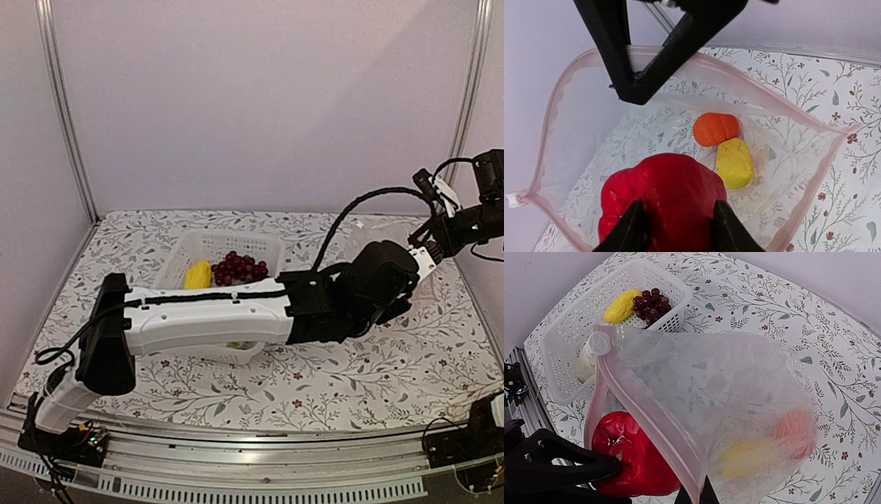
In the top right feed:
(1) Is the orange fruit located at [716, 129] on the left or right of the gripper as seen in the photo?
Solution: right
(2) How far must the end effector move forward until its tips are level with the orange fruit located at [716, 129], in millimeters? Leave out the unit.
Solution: 218
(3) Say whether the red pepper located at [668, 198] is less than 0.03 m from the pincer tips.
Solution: yes
